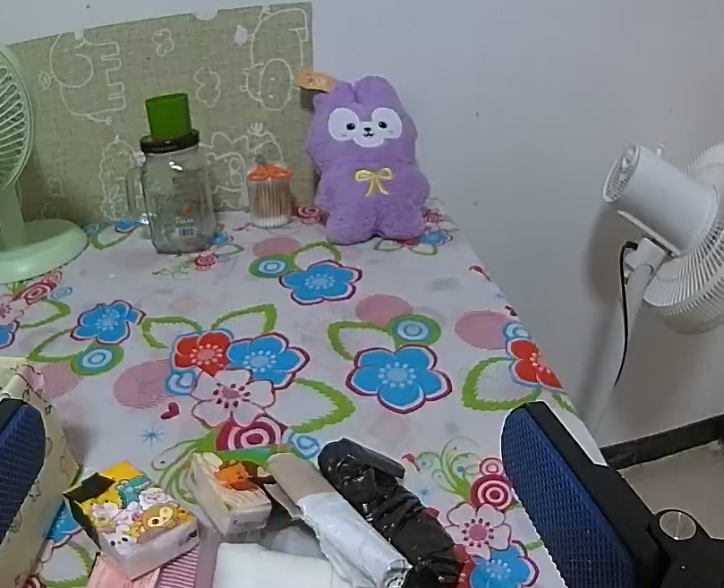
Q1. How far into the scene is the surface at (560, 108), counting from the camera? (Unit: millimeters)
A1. About 763 mm

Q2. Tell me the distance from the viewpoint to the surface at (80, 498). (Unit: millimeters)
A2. About 278 mm

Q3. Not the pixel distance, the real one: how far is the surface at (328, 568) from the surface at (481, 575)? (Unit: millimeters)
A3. About 90 mm

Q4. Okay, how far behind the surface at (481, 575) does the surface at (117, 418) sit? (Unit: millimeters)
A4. About 108 mm

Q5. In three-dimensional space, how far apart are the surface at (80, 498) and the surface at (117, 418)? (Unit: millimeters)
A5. About 107 mm

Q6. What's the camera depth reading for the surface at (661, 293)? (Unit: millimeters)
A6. About 708 mm

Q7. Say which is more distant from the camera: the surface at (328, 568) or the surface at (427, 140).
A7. The surface at (427, 140)

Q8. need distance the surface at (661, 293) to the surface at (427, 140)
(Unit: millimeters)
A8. About 406 mm

